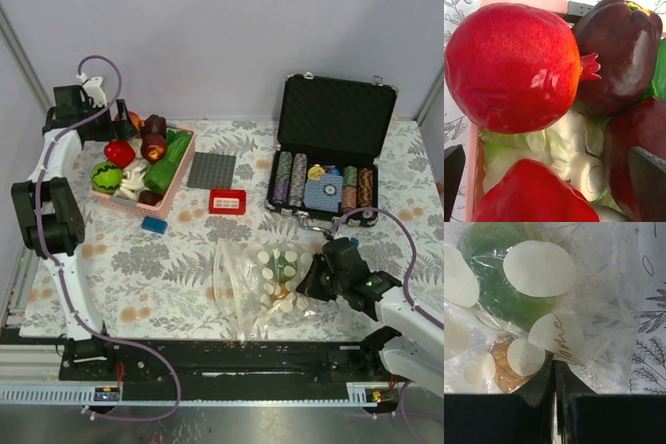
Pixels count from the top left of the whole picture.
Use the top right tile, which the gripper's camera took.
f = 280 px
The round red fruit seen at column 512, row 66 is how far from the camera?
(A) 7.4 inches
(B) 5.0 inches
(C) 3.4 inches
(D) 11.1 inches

B

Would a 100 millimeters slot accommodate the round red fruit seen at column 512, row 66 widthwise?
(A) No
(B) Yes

B

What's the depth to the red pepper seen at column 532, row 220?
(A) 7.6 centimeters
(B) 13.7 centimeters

B

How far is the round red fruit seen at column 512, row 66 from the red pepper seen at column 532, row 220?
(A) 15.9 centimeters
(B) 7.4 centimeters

B

